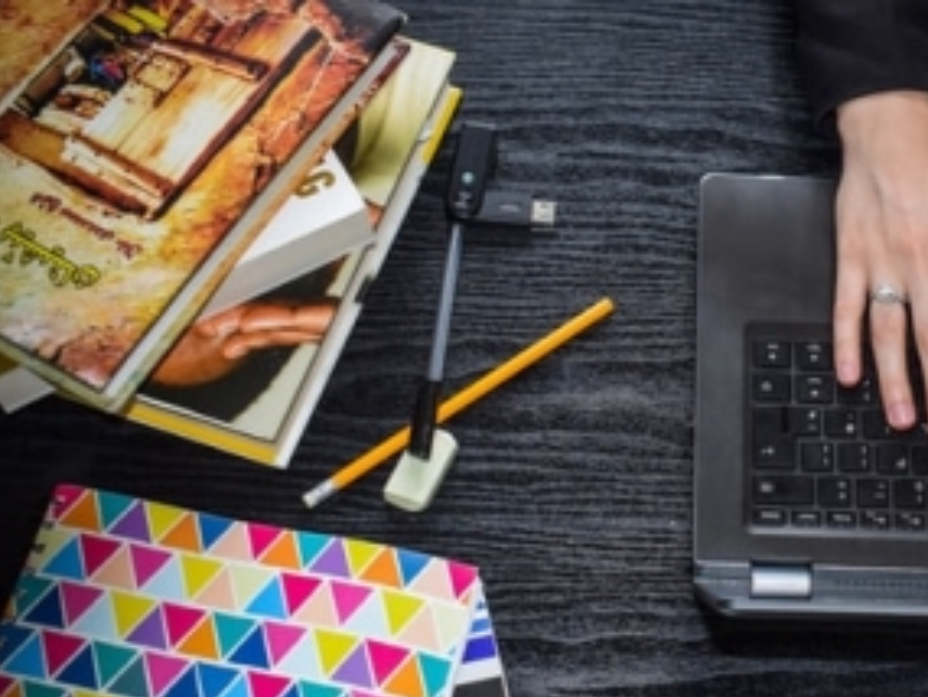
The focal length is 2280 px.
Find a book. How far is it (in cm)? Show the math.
Pixel: (330, 291)
Opposite edges: (213, 447), (460, 92)
Size in pixels = √((460 - 213)² + (447 - 92)²) = 432 px
Physical size ≈ 21.5 cm
Distance from the camera = focal length · physical size / size in pixels = 2280 · 21.5 / 432 = 113.5 cm
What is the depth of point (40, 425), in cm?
113.5
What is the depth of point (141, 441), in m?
1.135
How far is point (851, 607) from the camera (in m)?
1.105
